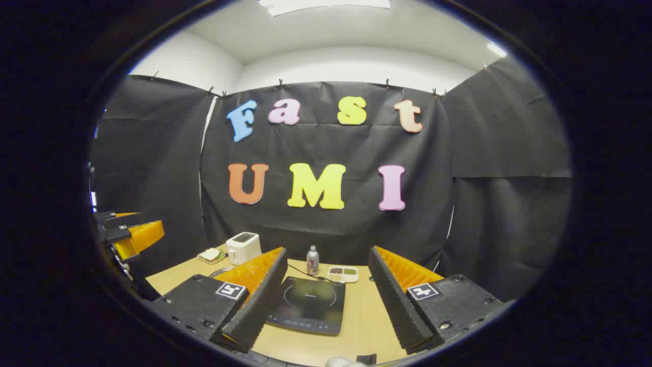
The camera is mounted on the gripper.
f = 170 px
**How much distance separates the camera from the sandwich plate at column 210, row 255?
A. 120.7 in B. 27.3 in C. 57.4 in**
B

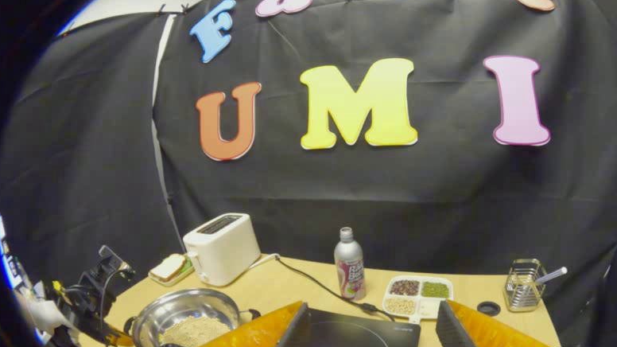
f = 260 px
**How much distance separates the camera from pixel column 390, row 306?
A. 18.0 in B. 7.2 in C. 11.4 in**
A

